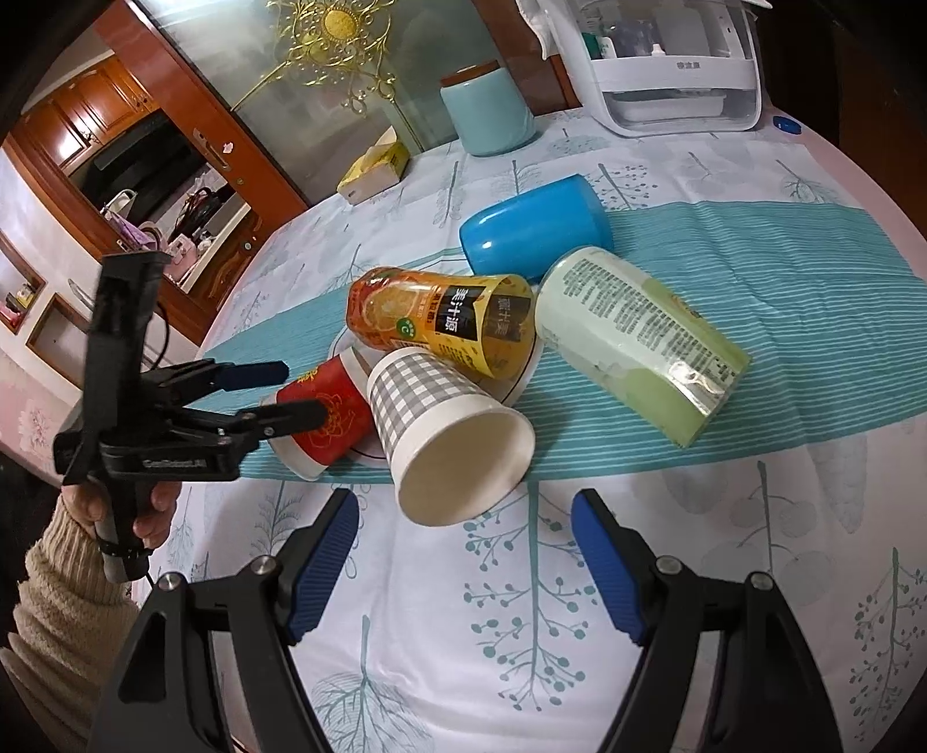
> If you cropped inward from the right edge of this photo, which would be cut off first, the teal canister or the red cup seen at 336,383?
The teal canister
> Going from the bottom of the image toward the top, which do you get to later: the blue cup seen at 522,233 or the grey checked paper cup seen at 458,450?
The blue cup
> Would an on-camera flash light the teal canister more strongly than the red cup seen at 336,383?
No
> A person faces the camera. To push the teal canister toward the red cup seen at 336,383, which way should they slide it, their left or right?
Right
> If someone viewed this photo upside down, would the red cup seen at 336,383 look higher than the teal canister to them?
Yes
